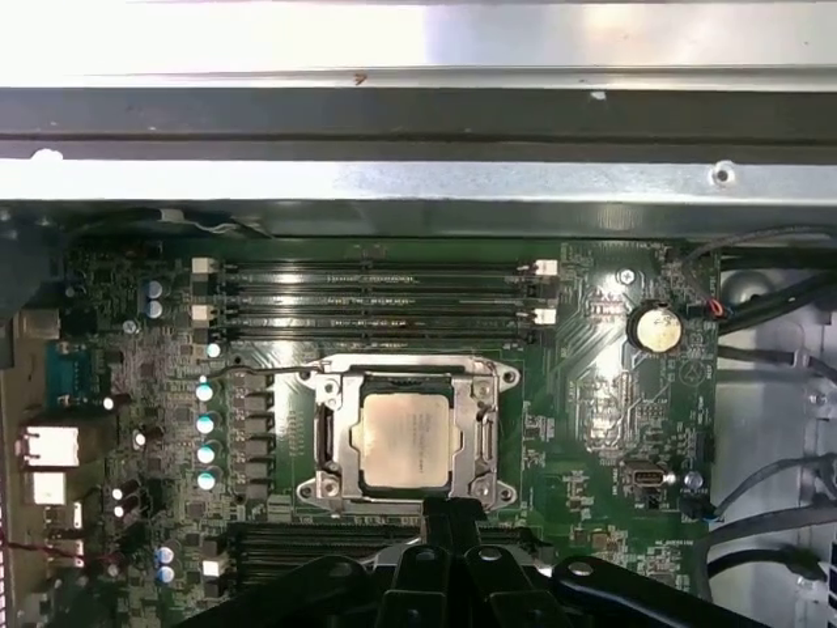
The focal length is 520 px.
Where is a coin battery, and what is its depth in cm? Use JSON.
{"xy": [654, 327], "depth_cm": 23.4}
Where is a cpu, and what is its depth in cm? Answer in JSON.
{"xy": [409, 440], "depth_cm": 23.6}
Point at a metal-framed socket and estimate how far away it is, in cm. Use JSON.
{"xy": [341, 440], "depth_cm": 23.8}
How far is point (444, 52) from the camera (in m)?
0.257
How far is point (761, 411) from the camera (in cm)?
25.6
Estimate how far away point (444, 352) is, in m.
0.240
